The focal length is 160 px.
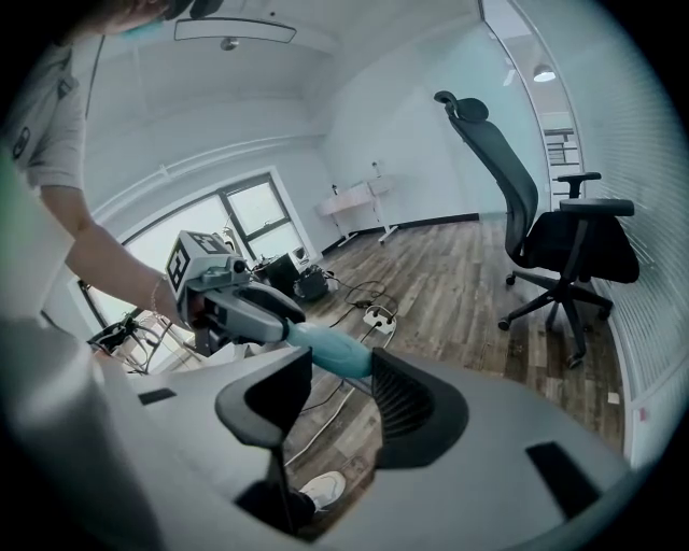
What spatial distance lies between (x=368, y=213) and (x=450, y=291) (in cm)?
227.0

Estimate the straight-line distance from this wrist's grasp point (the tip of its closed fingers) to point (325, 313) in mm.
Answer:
1351

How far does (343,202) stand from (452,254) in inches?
67.09

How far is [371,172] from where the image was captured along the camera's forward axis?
2384 millimetres

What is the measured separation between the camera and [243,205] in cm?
234.1

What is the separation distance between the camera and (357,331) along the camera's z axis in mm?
1074

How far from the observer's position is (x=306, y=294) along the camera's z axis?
1.586m

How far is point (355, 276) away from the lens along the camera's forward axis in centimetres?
182.2

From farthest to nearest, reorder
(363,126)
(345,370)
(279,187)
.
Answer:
(279,187), (363,126), (345,370)

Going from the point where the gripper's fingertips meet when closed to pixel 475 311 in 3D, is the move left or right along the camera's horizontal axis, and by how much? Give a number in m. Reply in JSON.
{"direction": "right", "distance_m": 0.781}

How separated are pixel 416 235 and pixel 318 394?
2175 millimetres

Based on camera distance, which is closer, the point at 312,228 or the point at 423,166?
the point at 423,166

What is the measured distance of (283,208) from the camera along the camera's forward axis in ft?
9.085

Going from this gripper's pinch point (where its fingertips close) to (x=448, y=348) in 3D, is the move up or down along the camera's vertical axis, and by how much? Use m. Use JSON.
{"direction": "down", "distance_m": 0.335}

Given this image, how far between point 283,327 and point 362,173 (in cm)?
294.5

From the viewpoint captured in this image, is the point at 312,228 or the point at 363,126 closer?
the point at 363,126

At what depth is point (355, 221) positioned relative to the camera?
10.576 ft

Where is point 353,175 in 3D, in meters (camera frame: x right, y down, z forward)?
(0.180, -1.699, 2.624)

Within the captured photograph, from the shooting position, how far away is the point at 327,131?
2.366 metres

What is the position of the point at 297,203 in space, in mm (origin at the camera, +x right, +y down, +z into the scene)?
(-801, -1188, 2658)

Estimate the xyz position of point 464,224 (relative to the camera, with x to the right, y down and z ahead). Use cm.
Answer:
(160.6, -63.0, 181.6)

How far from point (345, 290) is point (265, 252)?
5.816ft

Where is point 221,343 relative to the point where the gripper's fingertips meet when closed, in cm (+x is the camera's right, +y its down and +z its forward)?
(-15.8, 4.5, 7.1)

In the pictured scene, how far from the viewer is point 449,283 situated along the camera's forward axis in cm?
108.4

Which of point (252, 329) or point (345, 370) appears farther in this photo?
point (252, 329)

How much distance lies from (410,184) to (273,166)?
2.206 meters

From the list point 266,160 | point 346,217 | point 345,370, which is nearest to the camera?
point 345,370
